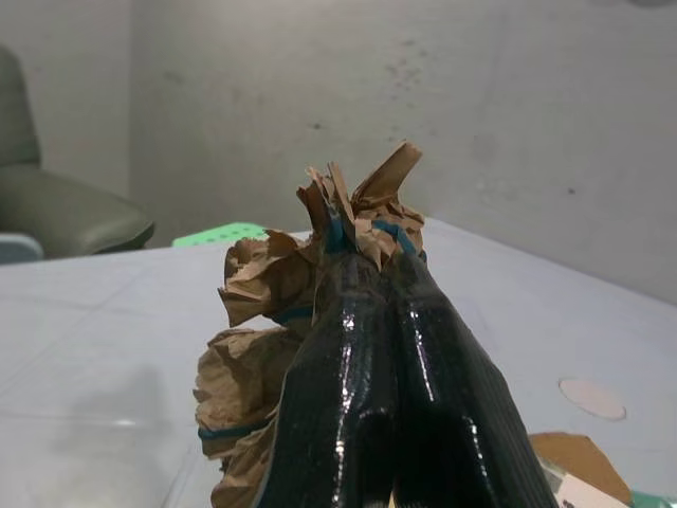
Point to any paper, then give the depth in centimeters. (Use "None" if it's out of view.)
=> (273, 284), 12 centimetres
